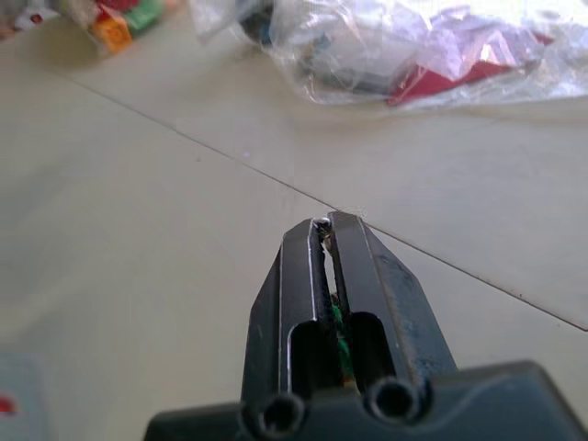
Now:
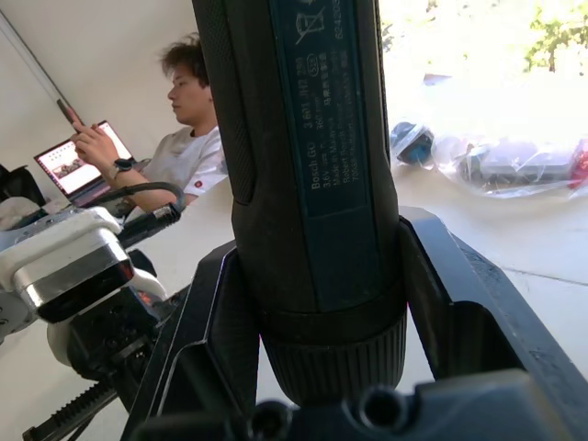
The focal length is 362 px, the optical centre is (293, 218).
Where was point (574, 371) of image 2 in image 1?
on the gripper
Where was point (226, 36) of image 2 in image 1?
moved
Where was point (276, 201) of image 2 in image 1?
moved
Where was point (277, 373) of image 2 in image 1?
on the gripper
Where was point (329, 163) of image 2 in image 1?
moved
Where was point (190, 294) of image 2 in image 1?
on the gripper
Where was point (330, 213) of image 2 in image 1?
moved
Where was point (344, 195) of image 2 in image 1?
moved
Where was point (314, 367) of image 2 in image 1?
moved
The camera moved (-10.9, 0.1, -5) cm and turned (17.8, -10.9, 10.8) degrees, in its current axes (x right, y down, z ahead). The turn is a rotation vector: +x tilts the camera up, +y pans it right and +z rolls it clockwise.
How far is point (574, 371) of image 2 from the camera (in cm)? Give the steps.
In image 1: it moves with the camera, so can't triangulate
Depth by eye ≈ 5.1 cm
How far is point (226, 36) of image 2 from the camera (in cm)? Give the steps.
In image 1: it moved, so can't triangulate
Depth by eye ≈ 6.1 cm
